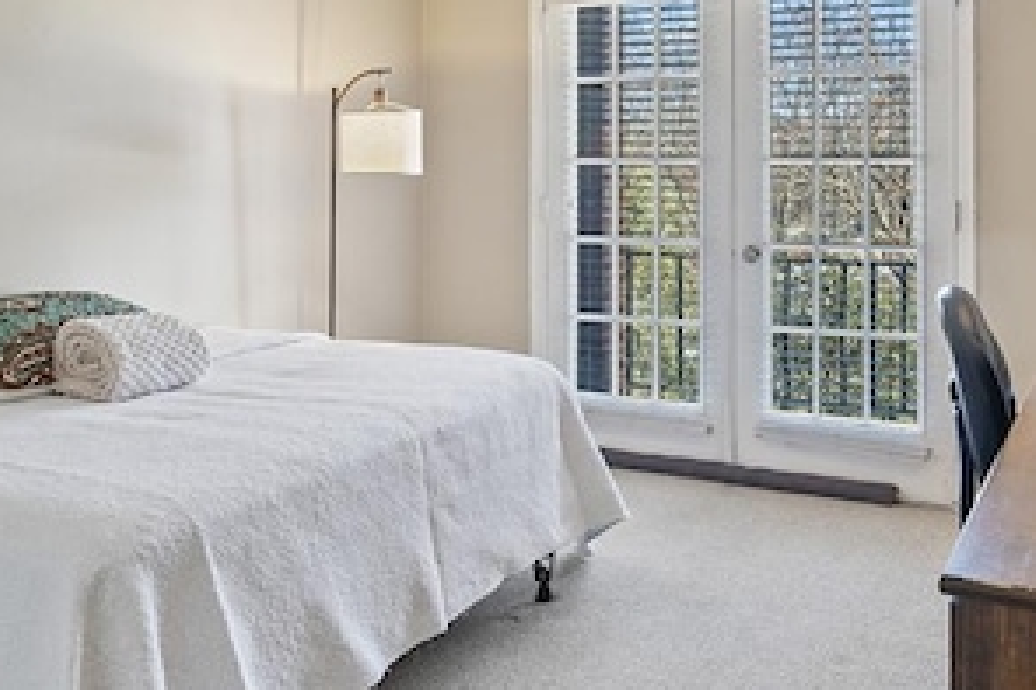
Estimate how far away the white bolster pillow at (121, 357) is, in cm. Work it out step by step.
Endpoints: (52, 367), (210, 351)
Actual span ≈ 40.3 cm
Span in pixels = √((210 − 52)² + (367 − 351)²) = 159 px
Focal length ≈ 1120 px
Distance from the camera = focal length × actual span ÷ span in pixels = 1120 × 40.3 ÷ 159 = 283.9 cm
